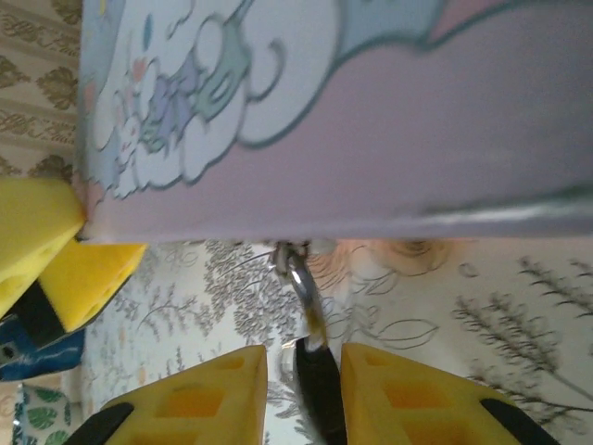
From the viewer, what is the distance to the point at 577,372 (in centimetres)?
7.7

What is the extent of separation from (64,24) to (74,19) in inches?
0.73

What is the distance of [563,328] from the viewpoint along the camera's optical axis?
7.9 centimetres

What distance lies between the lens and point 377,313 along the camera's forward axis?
4.59 inches

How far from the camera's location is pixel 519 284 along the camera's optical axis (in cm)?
8.7

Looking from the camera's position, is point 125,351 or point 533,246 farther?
point 125,351

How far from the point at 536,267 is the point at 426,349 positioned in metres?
0.038

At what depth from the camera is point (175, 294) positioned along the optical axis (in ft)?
0.771

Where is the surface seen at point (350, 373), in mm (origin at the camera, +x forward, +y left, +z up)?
(77, -11, -32)

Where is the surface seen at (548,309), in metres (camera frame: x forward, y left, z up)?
(0.082, -0.057, -0.020)

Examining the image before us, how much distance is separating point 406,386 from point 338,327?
0.189 feet

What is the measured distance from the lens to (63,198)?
105 mm

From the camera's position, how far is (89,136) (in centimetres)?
11.0

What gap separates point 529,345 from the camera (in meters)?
0.084

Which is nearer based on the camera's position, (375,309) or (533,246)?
(533,246)

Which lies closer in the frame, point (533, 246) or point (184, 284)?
point (533, 246)

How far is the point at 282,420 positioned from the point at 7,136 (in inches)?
24.08
